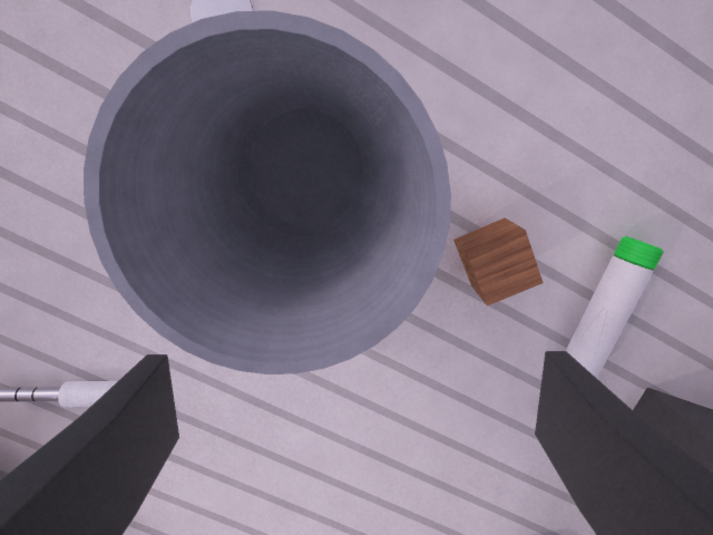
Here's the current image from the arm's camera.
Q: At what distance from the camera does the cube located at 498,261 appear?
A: 17.8 cm
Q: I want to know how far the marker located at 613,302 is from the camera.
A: 19.4 cm
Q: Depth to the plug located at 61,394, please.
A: 20.5 cm
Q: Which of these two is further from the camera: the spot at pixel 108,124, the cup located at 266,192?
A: The cup located at 266,192
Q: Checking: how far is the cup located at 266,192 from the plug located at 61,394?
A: 13.0 cm
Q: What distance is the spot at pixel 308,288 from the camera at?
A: 13.8 cm
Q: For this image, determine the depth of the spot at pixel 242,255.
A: 14.6 cm
